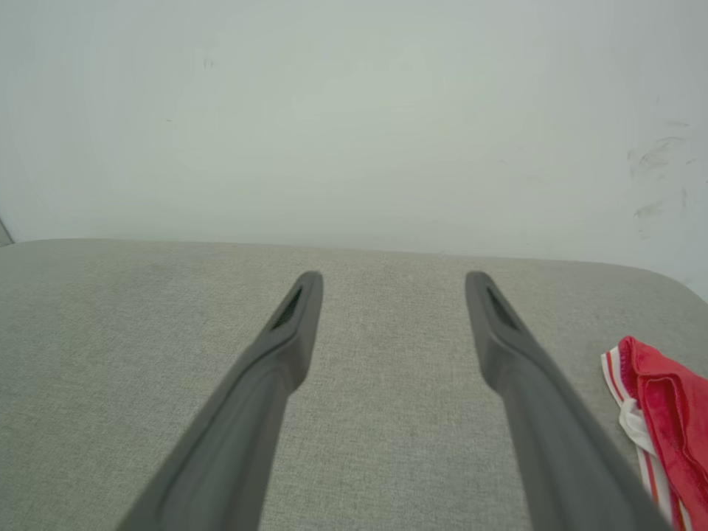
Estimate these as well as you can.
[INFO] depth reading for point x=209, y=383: 321 millimeters
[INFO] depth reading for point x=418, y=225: 676 millimeters
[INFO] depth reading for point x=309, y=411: 287 millimeters
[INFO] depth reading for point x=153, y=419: 295 millimeters
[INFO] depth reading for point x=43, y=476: 265 millimeters
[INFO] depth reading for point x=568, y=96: 515 millimeters
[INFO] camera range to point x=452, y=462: 245 millimeters
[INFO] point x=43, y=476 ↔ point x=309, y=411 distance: 189 millimeters
